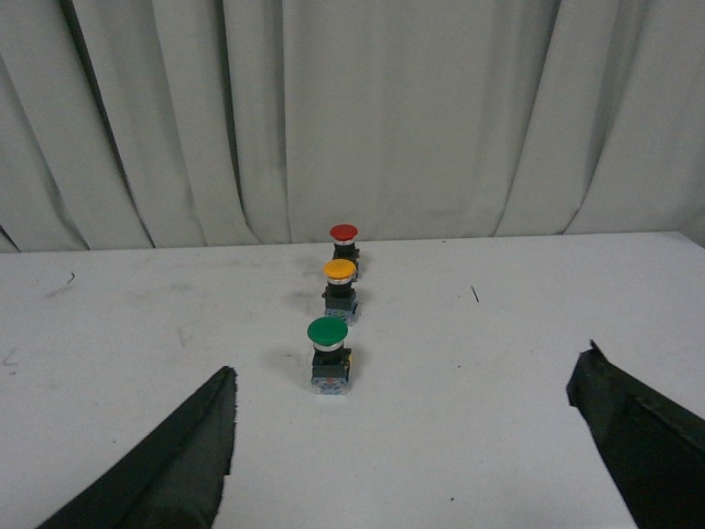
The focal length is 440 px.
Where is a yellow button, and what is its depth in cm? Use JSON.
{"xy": [338, 269], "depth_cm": 50.0}
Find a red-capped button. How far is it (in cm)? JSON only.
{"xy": [344, 231], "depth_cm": 58.0}
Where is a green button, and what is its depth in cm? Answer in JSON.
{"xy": [326, 331], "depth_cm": 40.2}
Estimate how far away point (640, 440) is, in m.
0.081
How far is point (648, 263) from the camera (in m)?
0.636
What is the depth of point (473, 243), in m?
0.701
